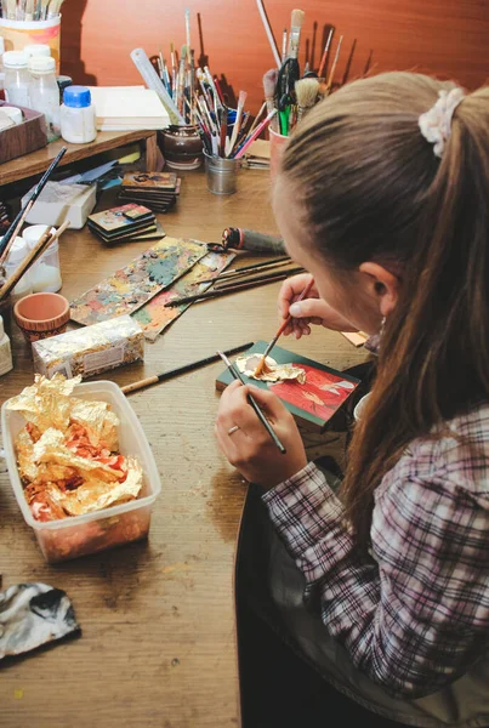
Query: Is the white plastic bottle at 45,92 small enough across to fit a 0.02 m opening?
Options: Yes | No
Result: No
Query: Distance, the white plastic bottle at 45,92 to the paintbrush at 181,370?
Options: 0.5 m | 0.1 m | 0.3 m | 0.2 m
Result: 0.5 m
Query: Along the viewing direction, how far away is the paintbrush at 181,370?
Options: 1.7 m | 1.1 m
Result: 1.1 m
